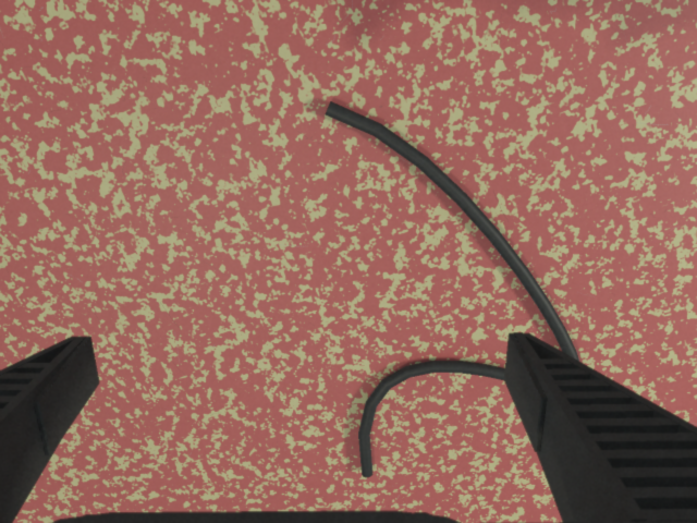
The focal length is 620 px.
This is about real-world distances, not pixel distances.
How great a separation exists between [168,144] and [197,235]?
4.3 cm

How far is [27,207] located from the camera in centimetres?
28.0

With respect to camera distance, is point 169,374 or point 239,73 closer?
point 239,73

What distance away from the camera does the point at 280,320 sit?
11.86 inches

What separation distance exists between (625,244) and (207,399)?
0.218 m

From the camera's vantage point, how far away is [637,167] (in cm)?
27.0

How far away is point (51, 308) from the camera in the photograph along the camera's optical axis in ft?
0.984

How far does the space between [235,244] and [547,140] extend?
0.480 ft

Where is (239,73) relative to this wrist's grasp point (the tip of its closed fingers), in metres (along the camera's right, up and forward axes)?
(-0.036, 0.097, 0.134)

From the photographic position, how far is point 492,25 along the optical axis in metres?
0.249

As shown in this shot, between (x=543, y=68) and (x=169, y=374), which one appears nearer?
(x=543, y=68)

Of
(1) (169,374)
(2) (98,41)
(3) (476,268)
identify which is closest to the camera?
(2) (98,41)

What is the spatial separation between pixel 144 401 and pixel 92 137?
0.448 feet

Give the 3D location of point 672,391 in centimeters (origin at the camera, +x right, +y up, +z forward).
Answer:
(16.5, -6.6, 31.5)

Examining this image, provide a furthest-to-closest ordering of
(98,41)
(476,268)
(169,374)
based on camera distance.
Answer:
(169,374), (476,268), (98,41)

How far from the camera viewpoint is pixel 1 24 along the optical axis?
0.250 m

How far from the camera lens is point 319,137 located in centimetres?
26.7

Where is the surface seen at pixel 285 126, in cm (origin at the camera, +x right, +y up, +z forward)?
(-2.7, 5.8, 26.5)

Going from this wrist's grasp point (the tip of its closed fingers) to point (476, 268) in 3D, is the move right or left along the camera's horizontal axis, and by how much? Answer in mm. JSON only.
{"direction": "right", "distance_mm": 69}

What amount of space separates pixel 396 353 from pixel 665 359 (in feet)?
0.439

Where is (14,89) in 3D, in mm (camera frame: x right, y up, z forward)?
(-141, 72, 260)

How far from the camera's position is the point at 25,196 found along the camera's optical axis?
0.278m

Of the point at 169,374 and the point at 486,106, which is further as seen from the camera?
the point at 169,374

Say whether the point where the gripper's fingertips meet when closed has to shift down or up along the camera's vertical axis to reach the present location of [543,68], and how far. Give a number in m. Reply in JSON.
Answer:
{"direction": "up", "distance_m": 0.099}

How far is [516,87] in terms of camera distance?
0.258m

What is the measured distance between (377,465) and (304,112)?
0.628 feet

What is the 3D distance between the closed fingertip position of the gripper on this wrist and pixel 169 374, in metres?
0.211
